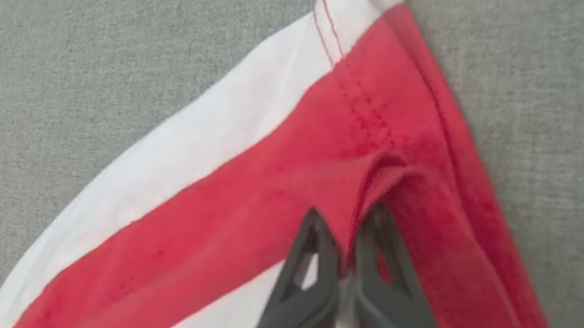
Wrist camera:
Am I right that point [158, 139] is closer to the camera than point [297, 114], or not?
nope
Please tell me the depth of point [29, 106] as seen from the camera.
It's roughly 273 mm from the lens.
Work out how far point [577, 247] is from the camera's viewpoint.
It's 112 mm away.
What is the depth value of point [477, 139]?
Maybe 129 mm.
From the camera, how far is point [127, 28]?
Roughly 227 mm from the viewpoint.
How much distance separates the camera from point [174, 167]?
Depth: 182 mm.
Work out how far point [297, 114] is from point [29, 106].
Close to 180 mm.
Find the real distance, not the image one, between point [577, 247] and point [477, 139].
Looks like 34 mm.
